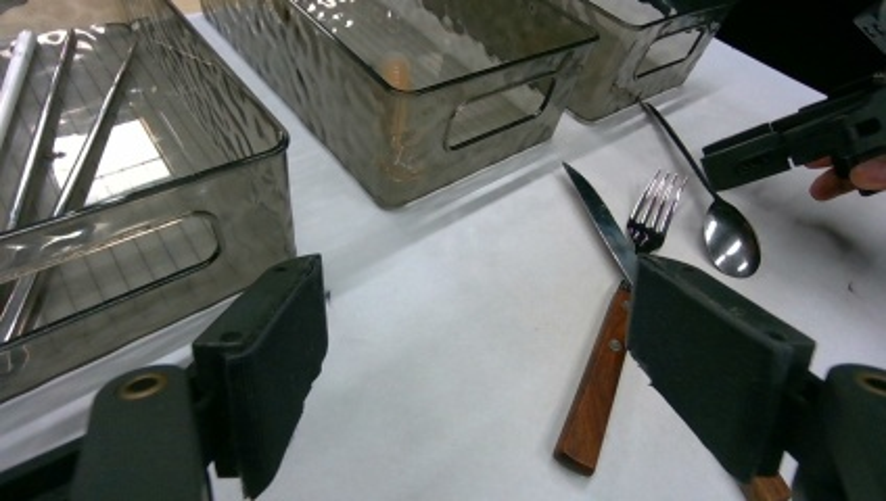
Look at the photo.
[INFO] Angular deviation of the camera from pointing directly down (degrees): 40 deg
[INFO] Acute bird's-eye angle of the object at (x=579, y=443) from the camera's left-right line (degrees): 61 deg
